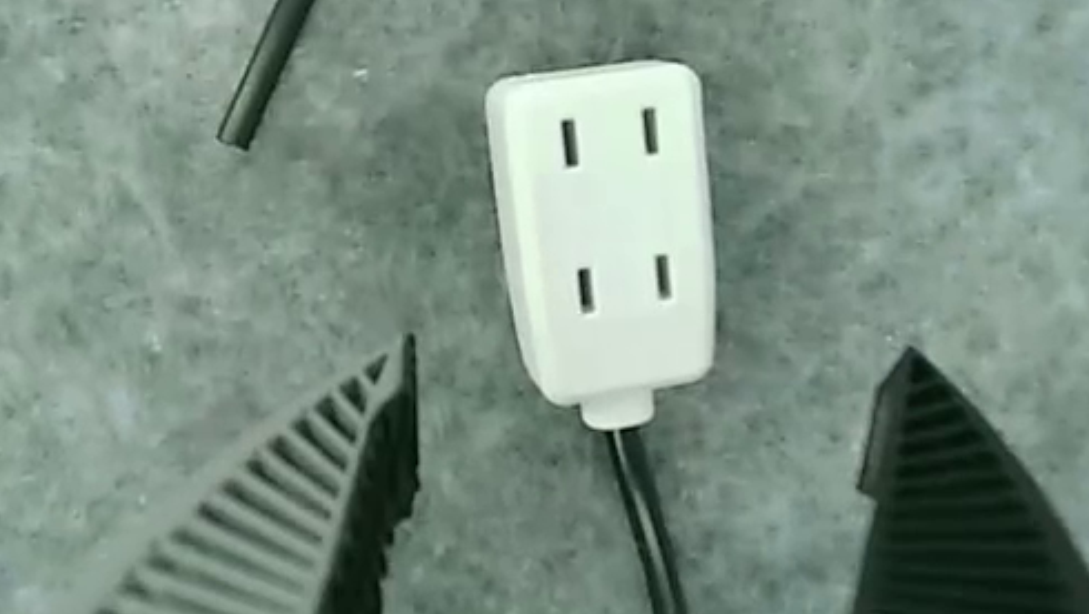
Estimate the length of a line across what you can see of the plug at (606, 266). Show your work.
Actual size ~ 5.7 cm
Endpoints: (591, 68), (620, 427)
Apparent size = sqrt((620 - 591)**2 + (427 - 68)**2) = 360 px
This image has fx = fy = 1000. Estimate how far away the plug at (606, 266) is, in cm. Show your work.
Depth = focal length * actual size / apparent size = 1000 * 5.7 / 360 = 15.8 cm
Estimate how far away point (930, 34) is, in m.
0.179
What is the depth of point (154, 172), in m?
0.156
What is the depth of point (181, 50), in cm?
15.7
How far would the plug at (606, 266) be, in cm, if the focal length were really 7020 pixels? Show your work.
Depth = focal length * actual size / apparent size = 7020 * 5.7 / 360 = 111.2 cm
